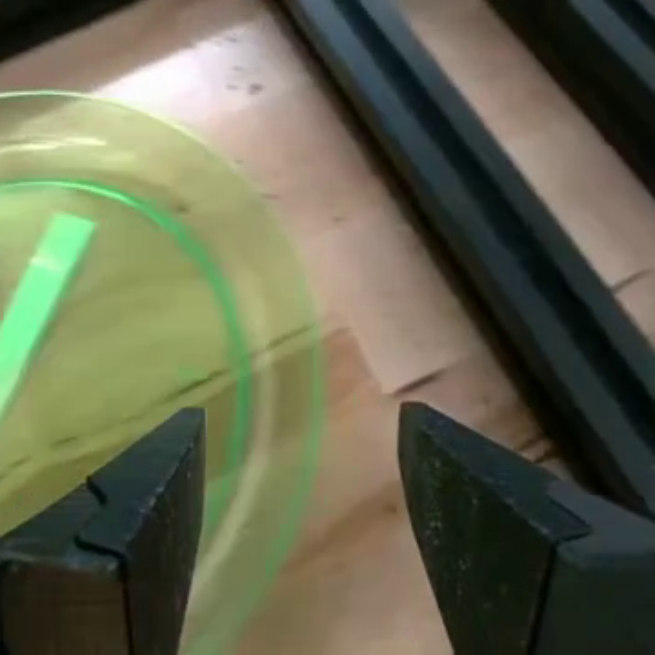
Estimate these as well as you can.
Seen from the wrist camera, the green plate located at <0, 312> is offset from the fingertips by 3 inches left.
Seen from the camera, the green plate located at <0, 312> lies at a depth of 6 inches.
